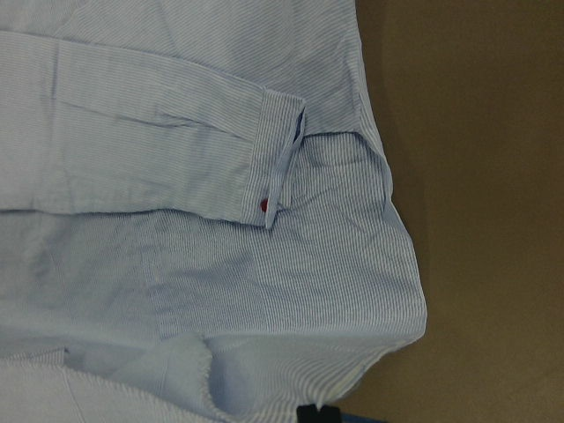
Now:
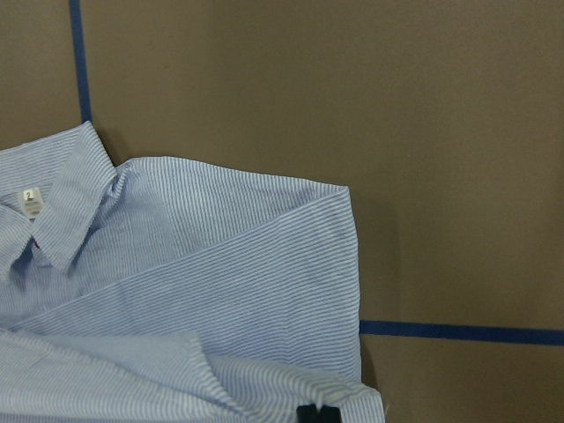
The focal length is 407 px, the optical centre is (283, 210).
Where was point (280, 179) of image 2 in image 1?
out of view
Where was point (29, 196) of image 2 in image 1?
out of view
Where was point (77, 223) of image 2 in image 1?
out of view
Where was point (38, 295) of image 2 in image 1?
out of view
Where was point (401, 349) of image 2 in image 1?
out of view
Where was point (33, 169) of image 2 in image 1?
out of view
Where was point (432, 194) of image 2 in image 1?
out of view
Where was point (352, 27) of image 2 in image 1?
out of view
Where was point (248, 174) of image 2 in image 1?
out of view
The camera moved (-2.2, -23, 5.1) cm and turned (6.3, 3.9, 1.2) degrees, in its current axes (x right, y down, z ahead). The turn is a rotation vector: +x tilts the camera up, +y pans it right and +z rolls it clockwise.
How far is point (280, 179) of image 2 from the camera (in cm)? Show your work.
In image 1: out of view, so can't triangulate
Depth by eye: about 27.3 cm
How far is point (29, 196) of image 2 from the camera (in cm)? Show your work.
In image 1: out of view, so can't triangulate
Depth by eye: about 33.5 cm
